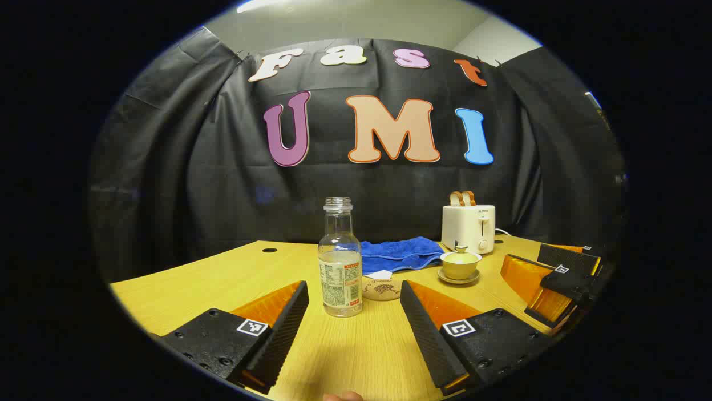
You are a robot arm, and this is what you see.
How far away does the wooden table located at 219,281 sit from the point where this was shot? (in cm) Just the number. 30.5
Is it more than 70cm from the camera to the blue cloth located at 399,253? Answer yes or no. No
Give the depth of the small round coaster located at 381,290 relative to the camera. (in cm) Just the number. 30.8
how far away is the pale green teacup located at 460,265 from the camera in this shot
(in cm) Just the number. 29.6
